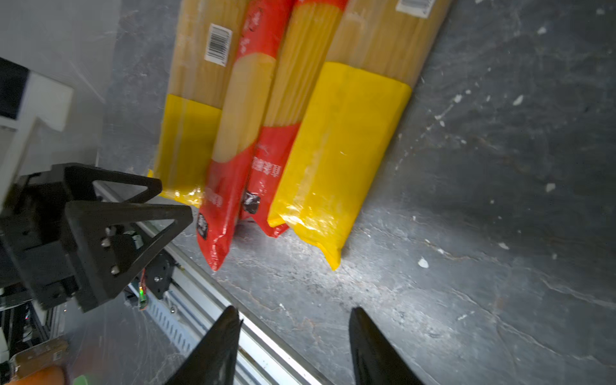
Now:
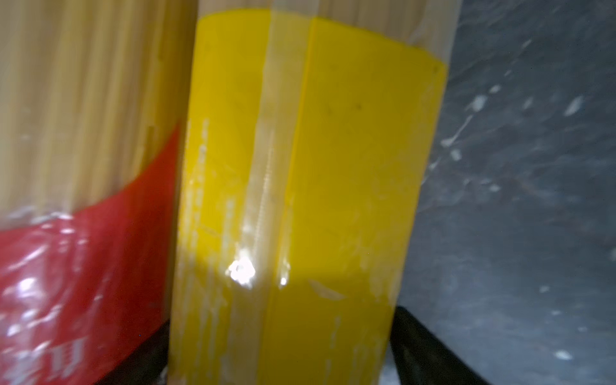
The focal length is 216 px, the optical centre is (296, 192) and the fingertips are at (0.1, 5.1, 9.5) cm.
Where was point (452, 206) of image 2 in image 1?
[437, 149]
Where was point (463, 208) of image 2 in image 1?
[443, 150]
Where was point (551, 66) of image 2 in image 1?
[503, 80]
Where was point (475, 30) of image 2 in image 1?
[458, 65]
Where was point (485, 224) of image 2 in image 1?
[456, 159]
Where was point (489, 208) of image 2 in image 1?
[459, 152]
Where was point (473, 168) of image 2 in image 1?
[451, 130]
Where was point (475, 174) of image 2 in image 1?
[452, 133]
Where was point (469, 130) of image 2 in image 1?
[451, 111]
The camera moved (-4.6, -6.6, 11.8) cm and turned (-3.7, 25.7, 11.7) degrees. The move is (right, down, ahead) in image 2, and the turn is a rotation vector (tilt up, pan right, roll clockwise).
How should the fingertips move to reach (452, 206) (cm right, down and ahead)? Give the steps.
In image 1: (437, 149)
Lens distortion: small
Without the rotation = (437, 149) rotated by (3.7, -25.7, -11.7) degrees = (315, 127)
Parallax in x = 315 - 452 = -137 px
Pixels from centre = 315 - 296 = 19 px
Depth = (focal length * move right - pixels from centre * move ahead) / parallax = (216 * (-4.6) - 19 * 11.8) / (-137) = (-993.6 - 224.2) / (-137) = -1217.8 / (-137) = 8.9 cm
Right of the camera = (x - centre x) * depth / focal length = (452 - 296) * 8.9 / 216 = 6.4 cm
Down from the camera = (y - centre y) * depth / focal length = (206 - 192) * 8.9 / 216 = 0.6 cm
From the fingertips = (right, down, depth) - fingertips = (6.4, 0.6, 8.9) - (0.1, 5.1, 9.5) = (6.3, -4.5, -0.6) cm
Between the fingers? no
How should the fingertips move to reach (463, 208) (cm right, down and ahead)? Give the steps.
In image 1: (443, 150)
Lens distortion: small
Without the rotation = (443, 150) rotated by (3.7, -25.7, -11.7) degrees = (320, 127)
Parallax in x = 320 - 463 = -143 px
Pixels from centre = 320 - 296 = 24 px
Depth = (focal length * move right - pixels from centre * move ahead) / parallax = (216 * (-4.6) - 24 * 11.8) / (-143) = (-993.6 - 283.2) / (-143) = -1276.8 / (-143) = 8.9 cm
Right of the camera = (x - centre x) * depth / focal length = (463 - 296) * 8.9 / 216 = 6.9 cm
Down from the camera = (y - centre y) * depth / focal length = (208 - 192) * 8.9 / 216 = 0.7 cm
From the fingertips = (right, down, depth) - fingertips = (6.9, 0.7, 8.9) - (0.1, 5.1, 9.5) = (6.8, -4.4, -0.6) cm
Between the fingers? no
